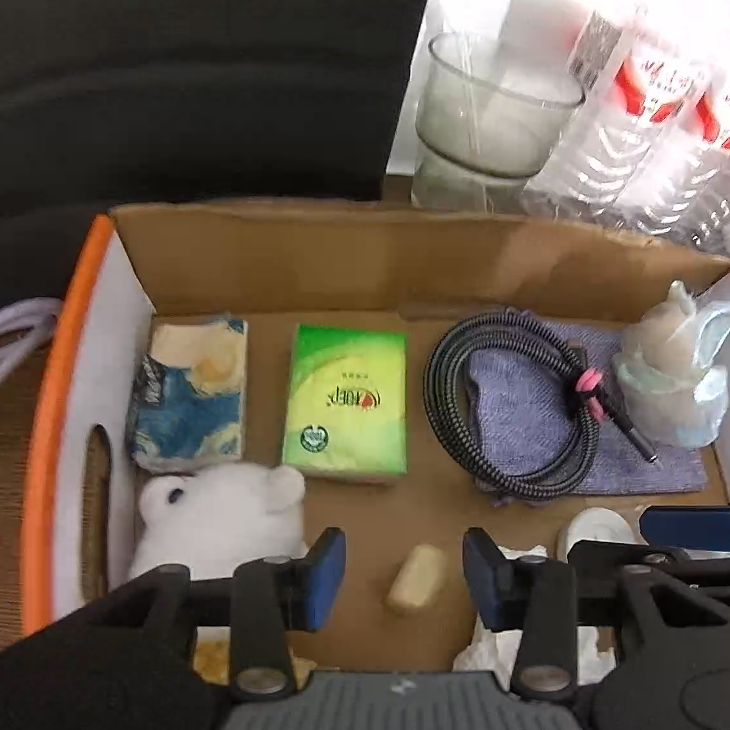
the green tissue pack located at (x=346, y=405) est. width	4.7 centimetres.
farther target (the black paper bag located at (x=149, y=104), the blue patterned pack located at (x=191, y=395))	The blue patterned pack.
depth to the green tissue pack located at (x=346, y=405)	19.0 centimetres.
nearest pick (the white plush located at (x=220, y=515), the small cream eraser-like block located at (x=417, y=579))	The white plush.
